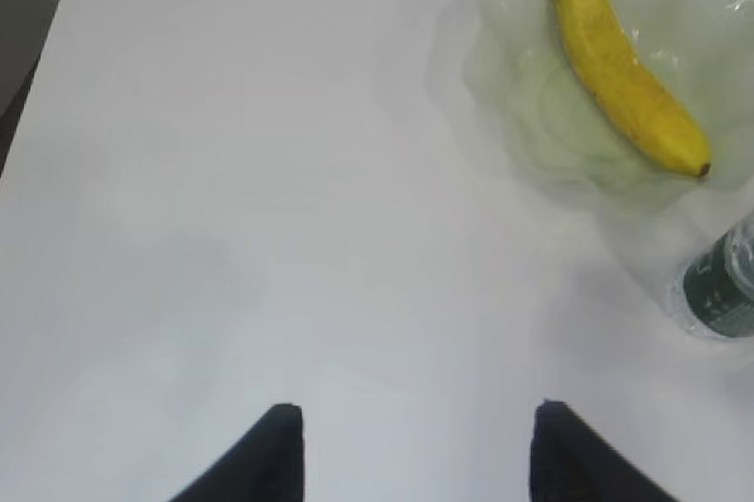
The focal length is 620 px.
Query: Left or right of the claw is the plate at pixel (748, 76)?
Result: right
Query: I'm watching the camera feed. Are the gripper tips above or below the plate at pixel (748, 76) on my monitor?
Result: below
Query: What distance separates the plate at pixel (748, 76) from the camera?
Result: roughly 435 millimeters
